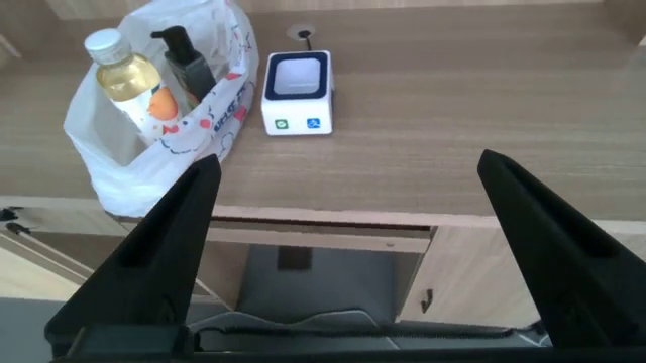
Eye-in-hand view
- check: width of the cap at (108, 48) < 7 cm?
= Yes.
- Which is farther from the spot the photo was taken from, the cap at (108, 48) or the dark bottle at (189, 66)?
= dark bottle
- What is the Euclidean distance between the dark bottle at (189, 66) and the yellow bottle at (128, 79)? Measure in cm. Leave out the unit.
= 10.1
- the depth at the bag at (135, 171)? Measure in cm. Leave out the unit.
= 34.4
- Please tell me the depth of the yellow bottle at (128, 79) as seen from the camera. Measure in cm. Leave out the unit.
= 35.5
